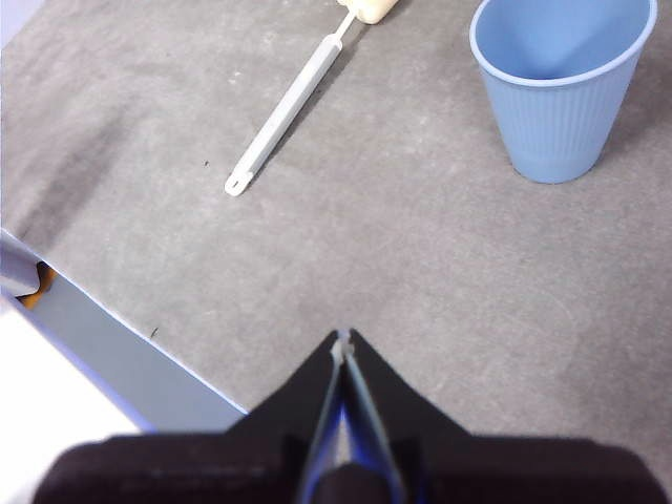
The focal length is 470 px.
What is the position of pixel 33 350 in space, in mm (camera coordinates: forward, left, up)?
(415, 272, -87)

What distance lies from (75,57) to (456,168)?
0.531 m

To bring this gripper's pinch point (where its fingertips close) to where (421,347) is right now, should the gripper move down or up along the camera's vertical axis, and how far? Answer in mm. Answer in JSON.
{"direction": "down", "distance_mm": 35}

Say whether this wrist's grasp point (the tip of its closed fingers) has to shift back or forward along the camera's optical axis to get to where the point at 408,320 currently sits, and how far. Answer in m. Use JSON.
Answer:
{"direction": "forward", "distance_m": 0.173}

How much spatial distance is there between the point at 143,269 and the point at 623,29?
37.8 centimetres

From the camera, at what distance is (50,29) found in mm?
661

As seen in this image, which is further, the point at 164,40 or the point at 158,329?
the point at 164,40

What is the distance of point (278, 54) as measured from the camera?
46.4cm

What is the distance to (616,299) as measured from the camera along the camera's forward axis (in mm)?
270

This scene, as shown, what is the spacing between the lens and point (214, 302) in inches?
14.47

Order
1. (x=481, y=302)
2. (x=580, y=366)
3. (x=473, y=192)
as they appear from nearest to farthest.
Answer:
(x=580, y=366)
(x=481, y=302)
(x=473, y=192)

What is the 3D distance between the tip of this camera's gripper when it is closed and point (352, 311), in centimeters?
19.1

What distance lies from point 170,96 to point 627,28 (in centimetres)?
41.8

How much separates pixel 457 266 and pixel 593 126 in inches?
4.42

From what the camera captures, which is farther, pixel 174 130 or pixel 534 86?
pixel 174 130

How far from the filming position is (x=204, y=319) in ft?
1.196

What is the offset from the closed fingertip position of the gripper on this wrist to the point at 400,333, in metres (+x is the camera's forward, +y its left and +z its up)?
(0.172, -0.036, -0.028)

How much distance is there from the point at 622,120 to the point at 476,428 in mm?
220

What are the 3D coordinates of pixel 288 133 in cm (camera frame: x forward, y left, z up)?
(41.5, 4.9, 10.2)

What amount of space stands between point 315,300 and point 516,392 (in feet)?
0.469

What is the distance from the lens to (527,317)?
0.283 m

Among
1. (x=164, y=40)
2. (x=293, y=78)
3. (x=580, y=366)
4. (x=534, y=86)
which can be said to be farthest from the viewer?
(x=164, y=40)

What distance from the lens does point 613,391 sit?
0.252 m

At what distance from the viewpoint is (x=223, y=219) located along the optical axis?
1.309ft

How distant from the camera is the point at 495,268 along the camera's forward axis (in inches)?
11.88

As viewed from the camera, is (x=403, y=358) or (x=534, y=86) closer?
(x=534, y=86)

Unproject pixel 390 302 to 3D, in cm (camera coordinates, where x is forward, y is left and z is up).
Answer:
(31.7, -3.1, -3.5)
